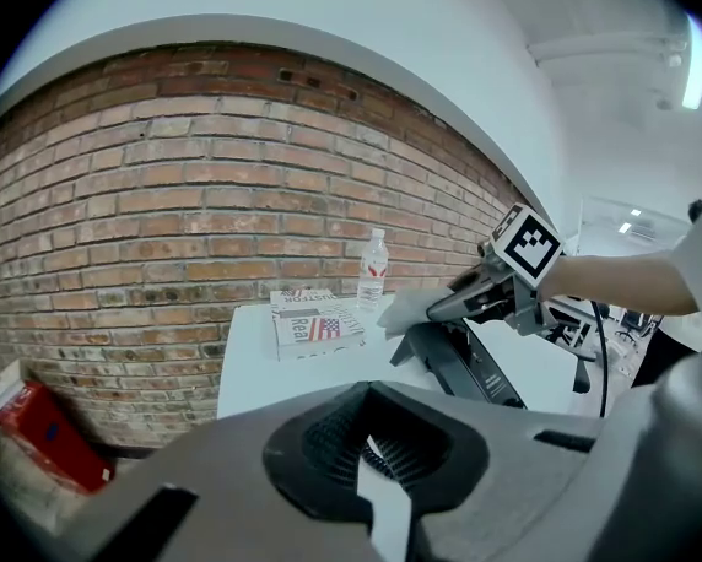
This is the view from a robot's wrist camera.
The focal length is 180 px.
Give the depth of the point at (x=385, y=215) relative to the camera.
Its depth is about 23.1 inches.
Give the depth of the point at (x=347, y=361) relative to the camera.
Its depth is about 12.3 inches.
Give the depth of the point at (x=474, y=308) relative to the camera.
Its depth is about 8.1 inches.
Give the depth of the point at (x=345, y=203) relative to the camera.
Its depth is about 20.4 inches.
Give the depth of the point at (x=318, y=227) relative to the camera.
Its depth is about 20.0 inches.
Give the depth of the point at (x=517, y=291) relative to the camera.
Its depth is about 6.5 inches.
